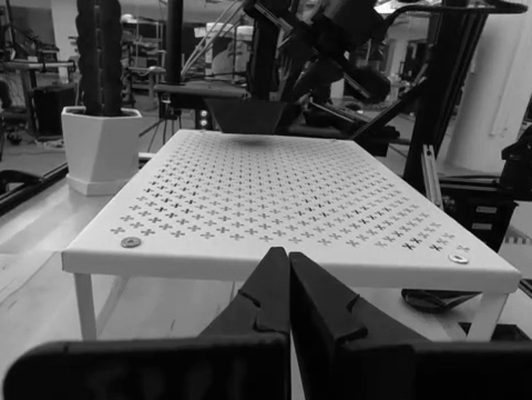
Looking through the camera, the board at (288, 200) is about twenty-six centimetres away.
